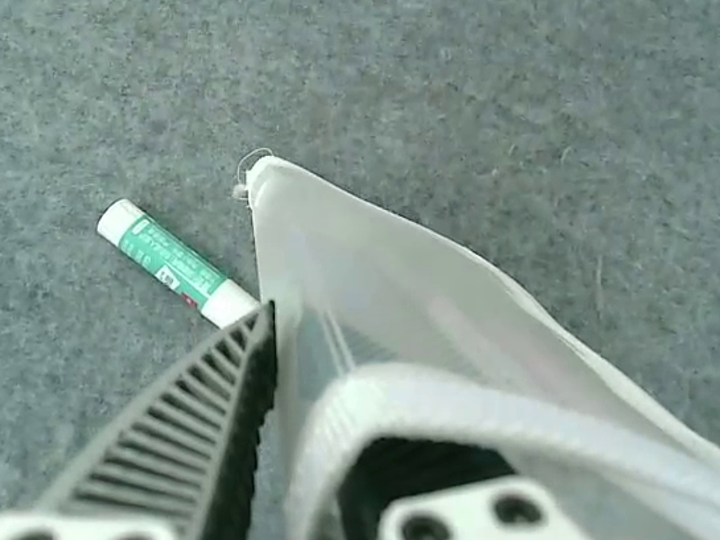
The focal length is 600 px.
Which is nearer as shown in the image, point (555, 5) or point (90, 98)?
point (90, 98)

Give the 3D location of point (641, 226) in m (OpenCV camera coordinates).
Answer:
(0.156, -0.024, 0.335)

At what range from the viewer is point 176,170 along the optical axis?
29.7 cm

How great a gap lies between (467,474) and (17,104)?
296 mm

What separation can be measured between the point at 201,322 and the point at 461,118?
178mm

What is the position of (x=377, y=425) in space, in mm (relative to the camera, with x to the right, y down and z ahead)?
(3, 25, 95)

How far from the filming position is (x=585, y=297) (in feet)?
1.049

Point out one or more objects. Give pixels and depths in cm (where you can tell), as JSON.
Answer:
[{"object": "translucent white pouch", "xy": [453, 318]}, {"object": "green-and-white glue stick", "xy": [172, 266], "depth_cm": 27.5}]

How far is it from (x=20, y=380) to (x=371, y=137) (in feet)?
0.675

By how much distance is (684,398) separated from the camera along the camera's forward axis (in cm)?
31.6

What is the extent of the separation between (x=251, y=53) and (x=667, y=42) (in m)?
0.253

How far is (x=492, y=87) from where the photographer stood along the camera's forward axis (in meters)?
0.339

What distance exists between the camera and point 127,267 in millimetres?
283

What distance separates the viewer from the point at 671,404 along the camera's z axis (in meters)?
0.314

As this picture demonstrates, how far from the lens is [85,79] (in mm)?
299

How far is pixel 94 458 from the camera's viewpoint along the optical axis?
0.291 ft

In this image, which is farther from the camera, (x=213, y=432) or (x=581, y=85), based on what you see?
(x=581, y=85)

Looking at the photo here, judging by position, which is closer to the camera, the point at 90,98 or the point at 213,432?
the point at 213,432
